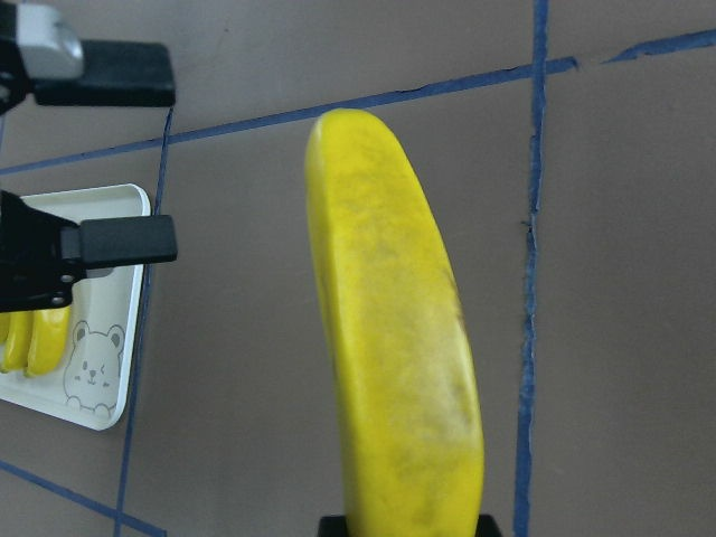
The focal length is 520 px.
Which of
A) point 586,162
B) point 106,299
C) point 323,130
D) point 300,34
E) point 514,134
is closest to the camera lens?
point 323,130

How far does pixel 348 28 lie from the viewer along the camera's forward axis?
0.456 m

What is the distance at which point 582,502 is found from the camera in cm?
31.0

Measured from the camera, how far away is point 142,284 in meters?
0.559

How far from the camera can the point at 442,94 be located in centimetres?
39.8

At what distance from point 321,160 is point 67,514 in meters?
0.613

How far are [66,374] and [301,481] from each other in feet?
1.178

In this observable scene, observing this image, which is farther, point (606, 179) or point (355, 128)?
point (606, 179)

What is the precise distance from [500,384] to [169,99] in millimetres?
261

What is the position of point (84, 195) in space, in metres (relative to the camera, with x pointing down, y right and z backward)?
(-0.087, -0.335, -0.630)

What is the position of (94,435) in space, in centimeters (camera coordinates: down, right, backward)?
(18.5, -29.0, -56.6)

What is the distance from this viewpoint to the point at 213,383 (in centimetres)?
48.3

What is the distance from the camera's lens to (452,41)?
399mm

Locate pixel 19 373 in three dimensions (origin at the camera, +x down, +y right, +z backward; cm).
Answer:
(13.7, -43.7, -66.3)

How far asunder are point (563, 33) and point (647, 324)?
20.4 centimetres

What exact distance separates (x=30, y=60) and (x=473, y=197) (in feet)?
0.899

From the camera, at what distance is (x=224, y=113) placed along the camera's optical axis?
0.526 meters

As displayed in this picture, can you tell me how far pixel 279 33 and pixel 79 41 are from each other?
0.323 meters

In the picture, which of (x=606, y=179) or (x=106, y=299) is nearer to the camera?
(x=606, y=179)

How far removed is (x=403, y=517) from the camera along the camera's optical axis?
0.108 meters

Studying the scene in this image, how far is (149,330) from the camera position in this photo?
542mm

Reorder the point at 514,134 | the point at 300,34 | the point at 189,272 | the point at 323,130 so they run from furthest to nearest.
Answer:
the point at 189,272 > the point at 300,34 > the point at 514,134 > the point at 323,130
